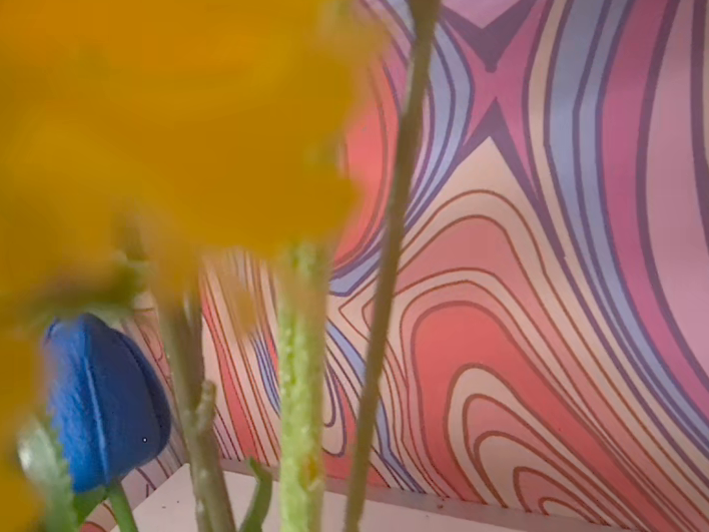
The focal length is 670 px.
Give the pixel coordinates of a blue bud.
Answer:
(102, 403)

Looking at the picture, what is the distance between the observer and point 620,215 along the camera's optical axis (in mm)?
432

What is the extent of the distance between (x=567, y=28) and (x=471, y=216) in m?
0.120

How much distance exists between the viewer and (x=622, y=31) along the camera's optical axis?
0.399 m

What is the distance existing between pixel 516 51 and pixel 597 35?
4.3 cm

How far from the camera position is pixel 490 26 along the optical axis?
43.6 cm

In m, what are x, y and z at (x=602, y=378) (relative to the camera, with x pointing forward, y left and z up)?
(0.473, -0.152, -0.071)

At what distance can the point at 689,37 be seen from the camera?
15.14 inches

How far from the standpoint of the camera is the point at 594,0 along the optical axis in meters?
0.401

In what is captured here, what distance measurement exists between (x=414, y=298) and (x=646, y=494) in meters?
0.199

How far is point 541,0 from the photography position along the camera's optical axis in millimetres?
416

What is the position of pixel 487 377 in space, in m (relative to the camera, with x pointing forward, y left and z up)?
(0.528, -0.092, -0.081)

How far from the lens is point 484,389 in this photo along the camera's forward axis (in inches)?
21.02

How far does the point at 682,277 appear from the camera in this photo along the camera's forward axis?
424 mm
